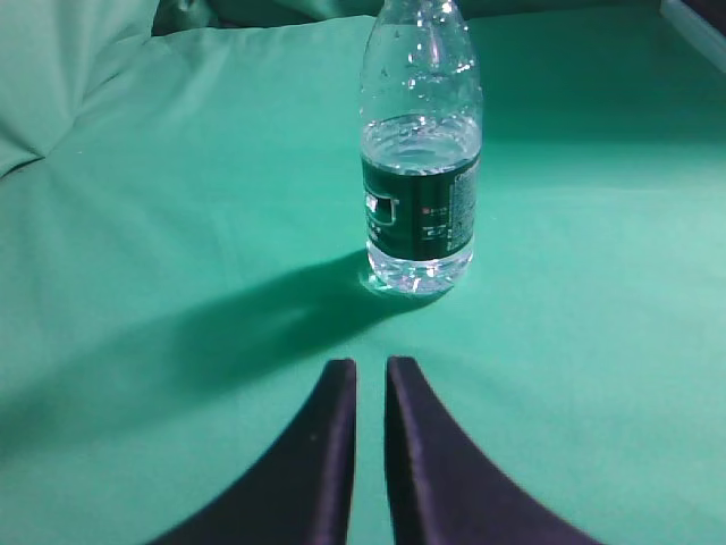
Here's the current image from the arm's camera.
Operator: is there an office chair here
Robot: No
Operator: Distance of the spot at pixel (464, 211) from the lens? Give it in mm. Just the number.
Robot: 276
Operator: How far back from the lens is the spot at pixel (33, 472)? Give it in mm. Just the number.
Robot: 255
